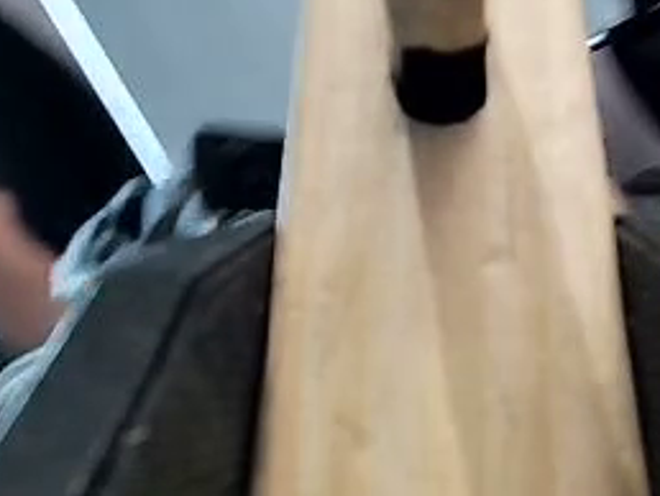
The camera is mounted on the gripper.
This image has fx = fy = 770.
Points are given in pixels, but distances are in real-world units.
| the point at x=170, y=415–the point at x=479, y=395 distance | 31 millimeters |
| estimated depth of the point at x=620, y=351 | 77 millimeters |
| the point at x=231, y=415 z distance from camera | 78 millimeters |
